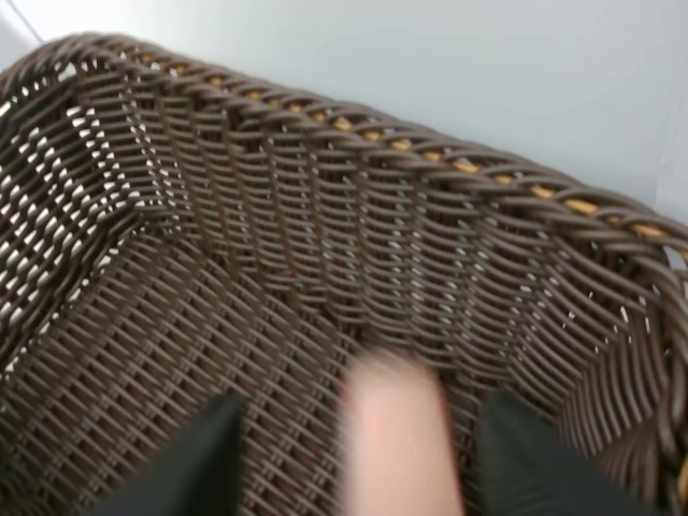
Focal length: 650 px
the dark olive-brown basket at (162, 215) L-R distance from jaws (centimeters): left: 9
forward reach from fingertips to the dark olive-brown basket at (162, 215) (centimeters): 20
